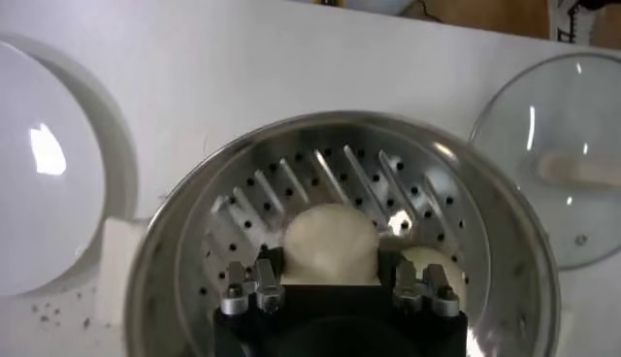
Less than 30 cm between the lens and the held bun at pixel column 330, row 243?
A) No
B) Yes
B)
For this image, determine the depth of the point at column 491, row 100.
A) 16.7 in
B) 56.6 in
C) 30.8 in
A)
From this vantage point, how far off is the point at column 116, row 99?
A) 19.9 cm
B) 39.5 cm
B)
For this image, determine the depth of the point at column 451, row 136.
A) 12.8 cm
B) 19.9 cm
B)
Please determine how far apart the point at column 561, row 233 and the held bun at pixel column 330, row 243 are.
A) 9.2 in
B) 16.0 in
B)
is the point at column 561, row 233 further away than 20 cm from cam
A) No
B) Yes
B)
